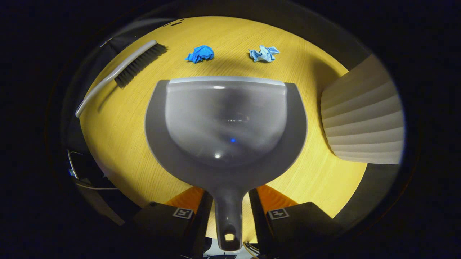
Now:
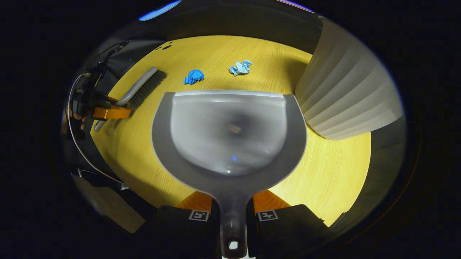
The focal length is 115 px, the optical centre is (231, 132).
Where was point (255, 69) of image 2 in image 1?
[279, 59]
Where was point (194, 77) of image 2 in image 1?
[201, 54]
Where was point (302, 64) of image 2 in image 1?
[327, 67]
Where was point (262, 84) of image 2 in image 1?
[285, 79]
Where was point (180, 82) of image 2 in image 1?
[181, 58]
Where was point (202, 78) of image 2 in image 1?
[211, 57]
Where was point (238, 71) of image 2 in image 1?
[261, 57]
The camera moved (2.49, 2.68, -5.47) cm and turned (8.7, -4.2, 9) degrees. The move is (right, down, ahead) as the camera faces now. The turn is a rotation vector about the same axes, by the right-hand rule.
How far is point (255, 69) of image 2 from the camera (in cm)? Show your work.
Same point in image 1: (279, 59)
Lens distortion: too large to triangulate
Estimated depth: about 24.9 cm
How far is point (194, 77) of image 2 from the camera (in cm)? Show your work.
Same point in image 1: (201, 54)
Lens distortion: too large to triangulate
Estimated depth: about 23.2 cm
